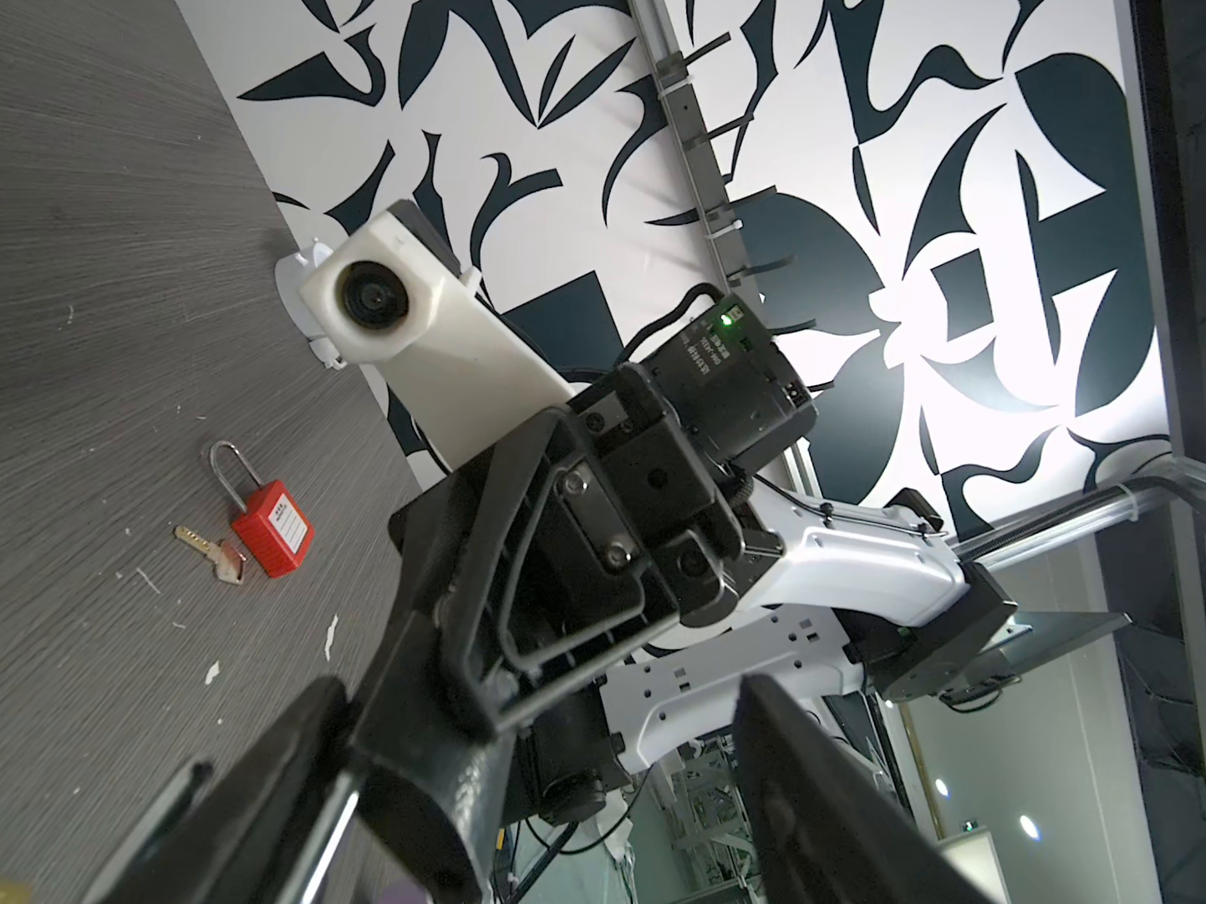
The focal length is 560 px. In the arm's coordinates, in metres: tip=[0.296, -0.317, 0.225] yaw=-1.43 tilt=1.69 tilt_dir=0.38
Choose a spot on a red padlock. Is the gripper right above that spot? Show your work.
Red padlock: pixel (273, 530)
Going straight down, the gripper lands at: (495, 732)
Offset right in the image: about 0.001 m
Offset up in the image: about 0.249 m
Image right, in the arm's axes = (cos(yaw), sin(yaw)) = (cos(-1.43), sin(-1.43)) = (0.140, -0.990)
Image up, in the arm's axes = (-sin(yaw), cos(yaw)) = (0.990, 0.140)
Move = offset right * image right + offset up * image up = 0.001 * (0.140, -0.990) + 0.249 * (0.990, 0.140) = (0.247, 0.034) m
Target = tip + move = (0.296, -0.317) + (0.247, 0.034) = (0.543, -0.283) m
Distance to move = sqrt(0.247^2 + 0.034^2) = 0.249 m
Lined up (within 0.02 m)? 0.249 >= 0.02, so no
